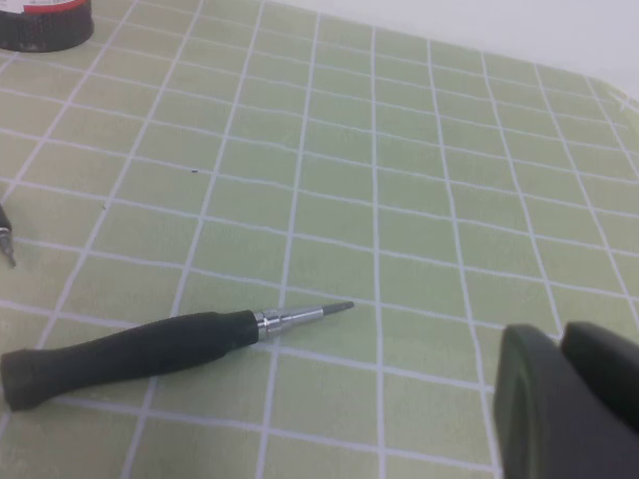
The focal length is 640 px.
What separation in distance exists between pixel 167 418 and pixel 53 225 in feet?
0.418

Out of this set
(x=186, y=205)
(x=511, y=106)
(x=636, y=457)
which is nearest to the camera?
(x=636, y=457)

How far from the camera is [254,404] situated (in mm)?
272

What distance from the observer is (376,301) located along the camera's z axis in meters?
0.334

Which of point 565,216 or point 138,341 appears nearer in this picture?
point 138,341

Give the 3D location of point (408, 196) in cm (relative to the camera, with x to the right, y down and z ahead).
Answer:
(5.7, -2.8, 40.8)

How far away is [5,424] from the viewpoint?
0.800 ft

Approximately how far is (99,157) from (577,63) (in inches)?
17.24

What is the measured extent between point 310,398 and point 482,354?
3.80 inches

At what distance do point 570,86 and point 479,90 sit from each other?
0.330 ft

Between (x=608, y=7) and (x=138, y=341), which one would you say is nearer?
(x=138, y=341)

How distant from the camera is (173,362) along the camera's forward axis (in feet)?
0.885

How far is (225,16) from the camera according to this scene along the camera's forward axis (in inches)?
21.39

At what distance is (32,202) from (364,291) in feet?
0.591

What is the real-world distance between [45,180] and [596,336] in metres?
0.314

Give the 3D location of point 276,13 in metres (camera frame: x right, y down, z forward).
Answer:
(-0.038, -0.198, 0.569)

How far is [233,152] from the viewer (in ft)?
1.327

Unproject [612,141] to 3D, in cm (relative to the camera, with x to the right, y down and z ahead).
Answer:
(23.3, -7.8, 51.8)

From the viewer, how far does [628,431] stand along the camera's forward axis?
0.258 feet

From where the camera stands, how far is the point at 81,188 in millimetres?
351

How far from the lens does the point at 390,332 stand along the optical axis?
32.0 cm

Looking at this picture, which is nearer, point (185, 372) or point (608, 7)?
point (185, 372)

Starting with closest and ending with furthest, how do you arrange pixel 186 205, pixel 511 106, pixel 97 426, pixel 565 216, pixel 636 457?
pixel 636 457 → pixel 97 426 → pixel 186 205 → pixel 565 216 → pixel 511 106
